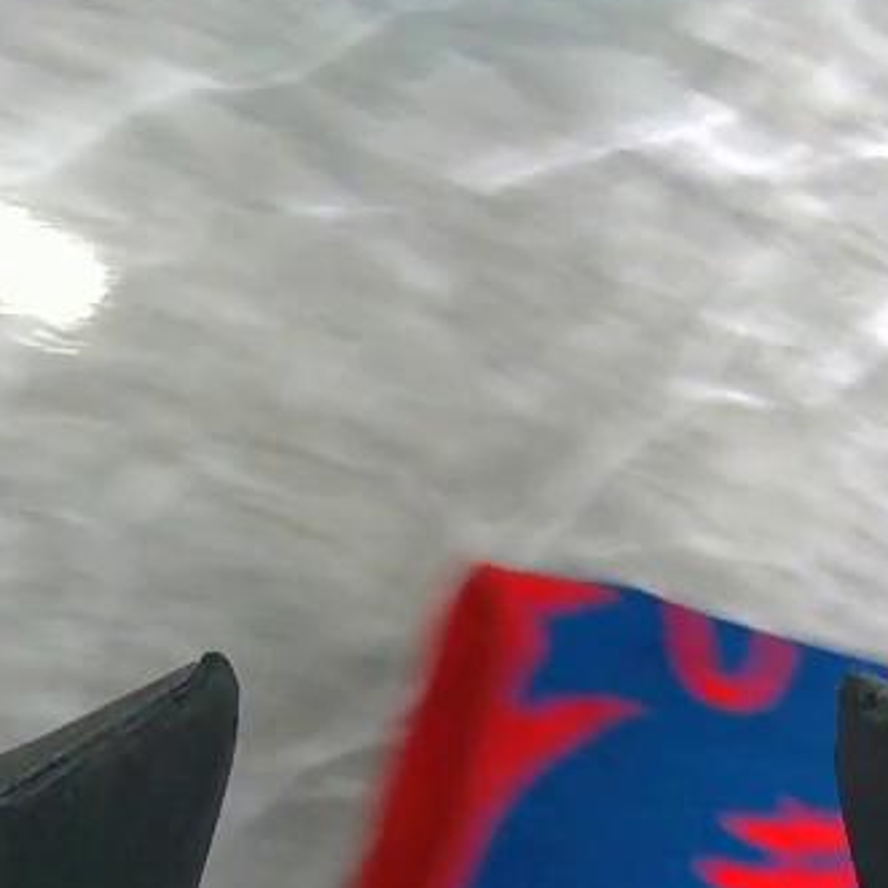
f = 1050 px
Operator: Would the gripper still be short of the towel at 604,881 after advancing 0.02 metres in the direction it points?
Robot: Yes
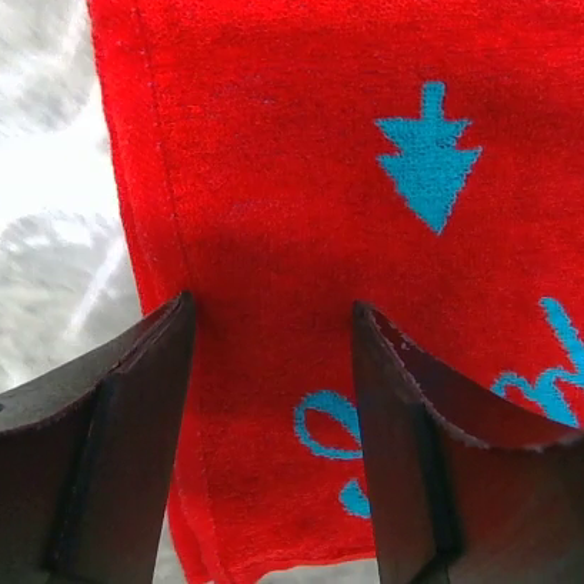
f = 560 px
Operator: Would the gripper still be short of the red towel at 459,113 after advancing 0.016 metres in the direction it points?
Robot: Yes
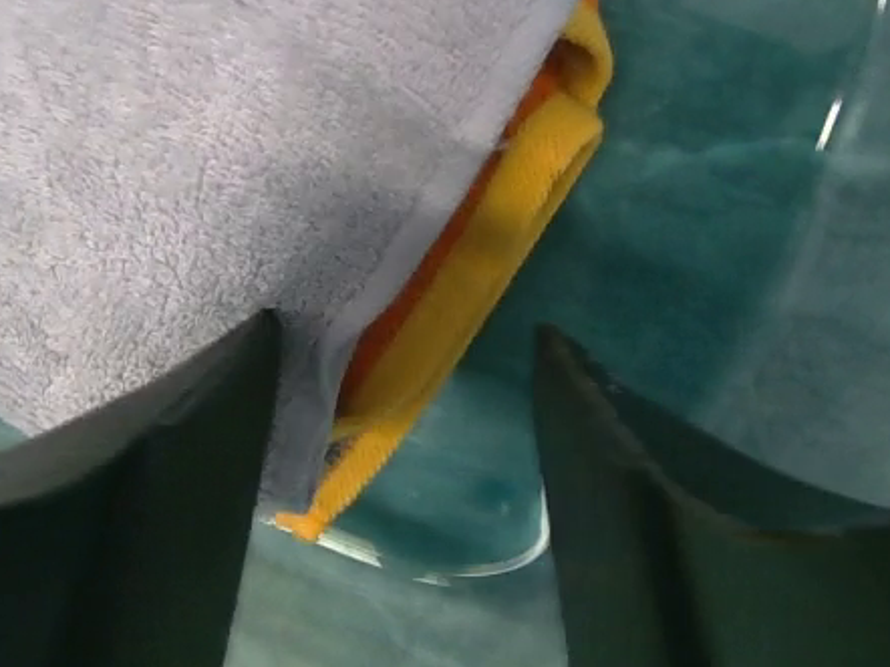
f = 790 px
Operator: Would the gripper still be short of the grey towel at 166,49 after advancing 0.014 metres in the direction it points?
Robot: Yes
